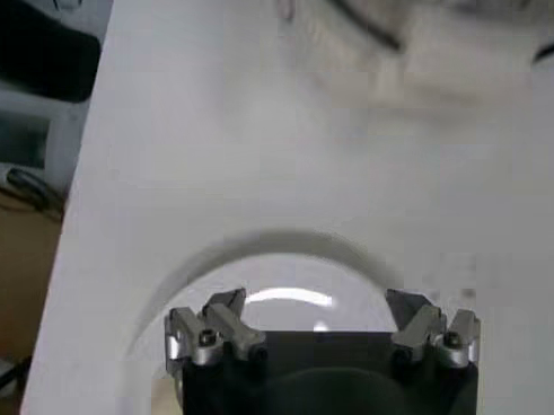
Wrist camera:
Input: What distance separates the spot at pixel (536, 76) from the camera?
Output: 427 mm
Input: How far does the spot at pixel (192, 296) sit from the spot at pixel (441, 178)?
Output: 299 mm
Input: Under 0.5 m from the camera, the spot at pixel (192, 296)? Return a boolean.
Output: true
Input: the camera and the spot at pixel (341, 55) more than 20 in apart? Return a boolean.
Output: false
